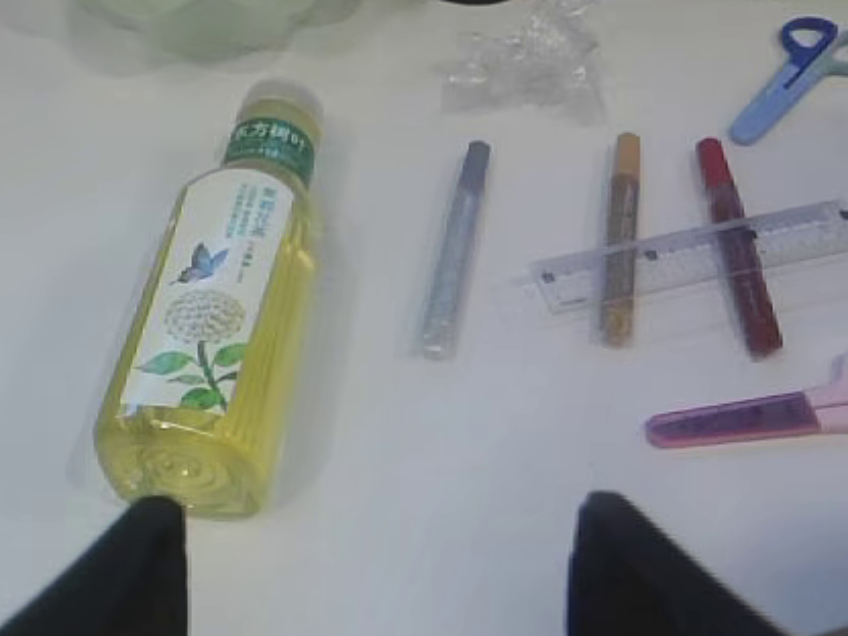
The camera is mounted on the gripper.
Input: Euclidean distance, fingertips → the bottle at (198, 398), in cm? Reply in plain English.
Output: Straight-line range from the fingertips to the bottle at (198, 398): 23.2 cm.
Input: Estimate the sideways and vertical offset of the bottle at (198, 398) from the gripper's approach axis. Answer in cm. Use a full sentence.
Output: The alignment correction needed for the bottle at (198, 398) in the tool frame is 5.9 cm to the left and 8.3 cm down.
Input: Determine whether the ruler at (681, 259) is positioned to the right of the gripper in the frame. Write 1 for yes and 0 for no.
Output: 1
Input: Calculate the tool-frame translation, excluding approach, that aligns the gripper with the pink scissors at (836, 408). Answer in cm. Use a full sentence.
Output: The sideways and vertical offset from the gripper's axis to the pink scissors at (836, 408) is 19.3 cm to the right and 11.9 cm down.
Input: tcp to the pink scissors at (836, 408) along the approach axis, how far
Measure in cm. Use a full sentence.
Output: Moving straight along its axis, the tool tip reaches the level of the pink scissors at (836, 408) after 27.3 cm.
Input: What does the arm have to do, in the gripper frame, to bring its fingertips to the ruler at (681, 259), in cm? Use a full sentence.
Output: The hand-frame displacement from the fingertips to the ruler at (681, 259) is 14.3 cm to the right, 7.6 cm down and 33.6 cm forward.
